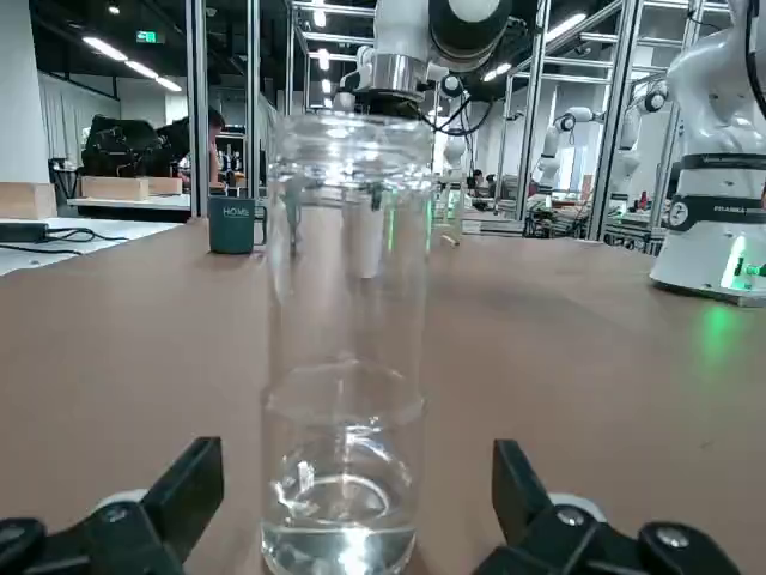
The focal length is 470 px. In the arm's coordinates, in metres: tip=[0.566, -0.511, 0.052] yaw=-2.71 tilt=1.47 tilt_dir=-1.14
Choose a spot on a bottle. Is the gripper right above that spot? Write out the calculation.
Bottle: pixel (350, 176)
Where the gripper would land: (360, 444)
Error right in the image ≈ -0.007 m
Error up in the image ≈ 0.004 m
Image right, in the arm's axes = (cos(yaw), sin(yaw)) = (cos(-2.71), sin(-2.71)) = (-0.908, -0.418)
Image up, in the arm's axes = (-sin(yaw), cos(yaw)) = (0.418, -0.908)
Move = error right * image right + error up * image up = -0.007 * (-0.908, -0.418) + 0.004 * (0.418, -0.908) = (0.008, -0.001) m
New position = tip + move = (0.566, -0.511) + (0.008, -0.001) = (0.574, -0.512) m
Distance to move = sqrt(0.008^2 + (-0.001)^2) = 0.008 m
Lined up (within 0.02 m)? 0.008 < 0.02, so yes
